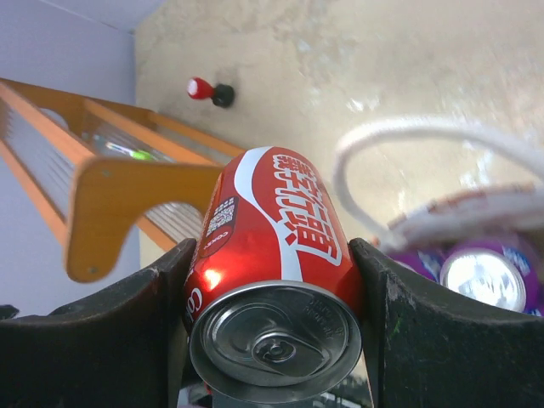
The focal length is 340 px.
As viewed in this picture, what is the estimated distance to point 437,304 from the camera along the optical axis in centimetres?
7.5

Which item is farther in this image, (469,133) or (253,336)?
(469,133)

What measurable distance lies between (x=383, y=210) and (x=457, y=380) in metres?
0.363

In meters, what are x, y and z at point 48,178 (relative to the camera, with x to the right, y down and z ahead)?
(-0.281, -0.037, 0.403)

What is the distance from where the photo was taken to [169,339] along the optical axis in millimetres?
99

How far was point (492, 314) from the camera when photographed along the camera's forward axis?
6.4cm

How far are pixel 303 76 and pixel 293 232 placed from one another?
428 millimetres

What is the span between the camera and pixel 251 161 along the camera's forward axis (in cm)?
16.4

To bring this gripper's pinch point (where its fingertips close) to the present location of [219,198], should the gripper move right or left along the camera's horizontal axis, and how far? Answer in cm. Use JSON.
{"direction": "left", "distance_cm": 2.4}

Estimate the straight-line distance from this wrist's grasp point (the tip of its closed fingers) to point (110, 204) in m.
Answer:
0.180

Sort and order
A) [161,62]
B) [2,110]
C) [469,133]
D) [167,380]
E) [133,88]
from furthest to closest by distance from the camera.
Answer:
[133,88] → [161,62] → [2,110] → [469,133] → [167,380]

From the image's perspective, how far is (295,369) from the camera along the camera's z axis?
0.358 feet

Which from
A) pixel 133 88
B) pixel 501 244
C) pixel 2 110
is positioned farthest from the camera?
pixel 133 88

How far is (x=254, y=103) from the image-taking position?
55.7 cm

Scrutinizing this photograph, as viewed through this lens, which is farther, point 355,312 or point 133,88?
point 133,88

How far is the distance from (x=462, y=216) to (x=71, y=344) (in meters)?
0.283

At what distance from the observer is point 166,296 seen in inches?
3.79

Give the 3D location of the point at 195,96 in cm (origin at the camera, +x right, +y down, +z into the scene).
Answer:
(-13.6, -18.4, 54.7)

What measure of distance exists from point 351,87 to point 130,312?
1.395 ft

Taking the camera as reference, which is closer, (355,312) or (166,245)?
(355,312)

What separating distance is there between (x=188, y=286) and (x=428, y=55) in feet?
1.258

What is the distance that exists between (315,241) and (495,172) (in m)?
0.305

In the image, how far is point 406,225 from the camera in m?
0.255

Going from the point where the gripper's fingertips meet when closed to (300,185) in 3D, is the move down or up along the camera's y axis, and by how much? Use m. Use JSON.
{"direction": "up", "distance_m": 0.025}

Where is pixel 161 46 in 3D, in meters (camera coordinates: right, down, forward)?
(-0.267, -0.371, 0.756)

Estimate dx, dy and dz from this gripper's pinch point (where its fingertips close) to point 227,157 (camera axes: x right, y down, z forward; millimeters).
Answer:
(-84, -102, 419)

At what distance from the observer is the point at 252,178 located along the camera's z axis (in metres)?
0.147
